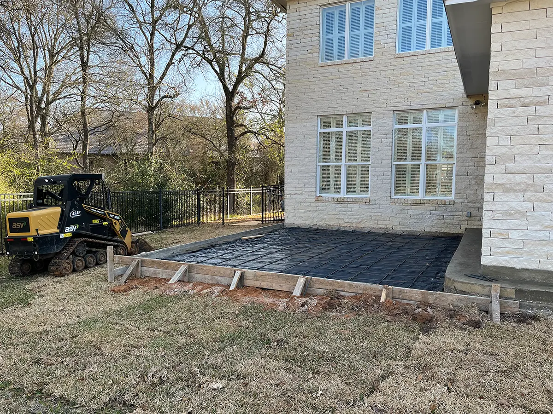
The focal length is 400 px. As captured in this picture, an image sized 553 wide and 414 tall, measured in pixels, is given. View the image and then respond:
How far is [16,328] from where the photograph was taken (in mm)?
4719

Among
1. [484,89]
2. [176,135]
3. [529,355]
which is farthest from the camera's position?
[176,135]

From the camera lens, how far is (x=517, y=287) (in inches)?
178

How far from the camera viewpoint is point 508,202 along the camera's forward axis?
15.7ft

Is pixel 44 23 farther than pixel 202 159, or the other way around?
pixel 202 159

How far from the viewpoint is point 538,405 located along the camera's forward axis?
9.20ft

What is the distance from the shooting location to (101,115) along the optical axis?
1866 cm

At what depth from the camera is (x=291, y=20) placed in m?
12.0

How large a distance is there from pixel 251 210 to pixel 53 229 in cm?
1296

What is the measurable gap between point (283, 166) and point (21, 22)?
44.3ft

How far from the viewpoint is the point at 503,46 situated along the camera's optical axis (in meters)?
4.78

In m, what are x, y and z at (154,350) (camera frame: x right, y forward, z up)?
(-1.19, 3.91, -1.40)

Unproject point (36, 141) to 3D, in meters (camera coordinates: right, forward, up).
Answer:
(-8.49, 14.18, 2.32)

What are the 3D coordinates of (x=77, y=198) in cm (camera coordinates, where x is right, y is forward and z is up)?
(-383, 773, 16)

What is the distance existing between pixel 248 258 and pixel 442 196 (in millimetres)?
5833

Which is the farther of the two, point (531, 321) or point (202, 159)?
point (202, 159)

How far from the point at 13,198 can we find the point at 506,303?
1030 centimetres

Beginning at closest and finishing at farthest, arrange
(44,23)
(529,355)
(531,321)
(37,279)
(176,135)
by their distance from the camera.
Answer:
1. (529,355)
2. (531,321)
3. (37,279)
4. (44,23)
5. (176,135)

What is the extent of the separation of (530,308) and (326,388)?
275 cm

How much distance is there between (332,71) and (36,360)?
33.6 ft

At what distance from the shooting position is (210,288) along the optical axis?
5.98m

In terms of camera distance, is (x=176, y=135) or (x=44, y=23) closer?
(x=44, y=23)

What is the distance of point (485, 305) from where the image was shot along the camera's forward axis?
4504 millimetres
